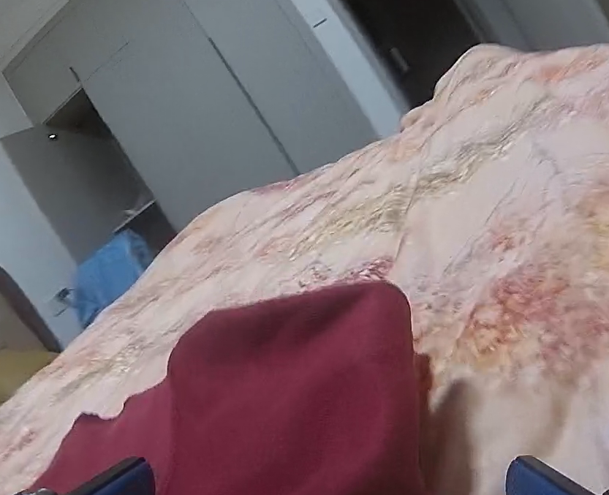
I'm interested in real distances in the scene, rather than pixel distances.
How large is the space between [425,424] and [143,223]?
11.135 ft

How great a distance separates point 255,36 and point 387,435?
299.0 centimetres

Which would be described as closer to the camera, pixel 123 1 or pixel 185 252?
pixel 185 252

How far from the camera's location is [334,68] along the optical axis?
2.823m

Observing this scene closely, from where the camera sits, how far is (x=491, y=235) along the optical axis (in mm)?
307

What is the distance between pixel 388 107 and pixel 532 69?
216.4 cm

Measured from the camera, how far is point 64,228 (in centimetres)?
304.9

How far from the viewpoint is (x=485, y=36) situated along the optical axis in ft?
12.816

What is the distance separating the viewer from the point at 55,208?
3.059 m

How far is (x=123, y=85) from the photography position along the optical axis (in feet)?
10.002

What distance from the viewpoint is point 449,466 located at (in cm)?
16.6

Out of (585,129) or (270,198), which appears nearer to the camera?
(585,129)

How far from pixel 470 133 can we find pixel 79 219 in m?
3.038

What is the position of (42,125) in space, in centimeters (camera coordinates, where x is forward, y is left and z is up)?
(326.4, 171.4, 85.3)

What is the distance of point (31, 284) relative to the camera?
2623 millimetres

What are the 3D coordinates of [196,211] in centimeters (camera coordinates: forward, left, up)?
(317.1, 63.2, 21.8)

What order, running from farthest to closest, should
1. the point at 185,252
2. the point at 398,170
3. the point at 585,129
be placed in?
the point at 185,252
the point at 398,170
the point at 585,129

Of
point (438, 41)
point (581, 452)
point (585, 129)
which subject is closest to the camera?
point (581, 452)

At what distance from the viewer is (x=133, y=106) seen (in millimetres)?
3069

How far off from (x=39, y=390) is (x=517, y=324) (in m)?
1.052

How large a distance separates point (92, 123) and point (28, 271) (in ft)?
4.785

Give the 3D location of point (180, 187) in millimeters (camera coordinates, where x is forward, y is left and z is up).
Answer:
(3145, 720, 361)

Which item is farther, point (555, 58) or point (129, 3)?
point (129, 3)
